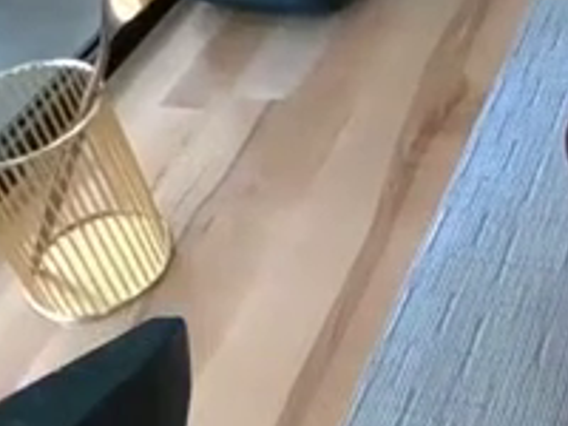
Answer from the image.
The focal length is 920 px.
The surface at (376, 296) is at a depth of 427mm.
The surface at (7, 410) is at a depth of 83mm.
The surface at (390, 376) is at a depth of 391mm.
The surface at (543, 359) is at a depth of 375mm.
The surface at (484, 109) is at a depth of 507mm.
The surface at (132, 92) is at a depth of 613mm.
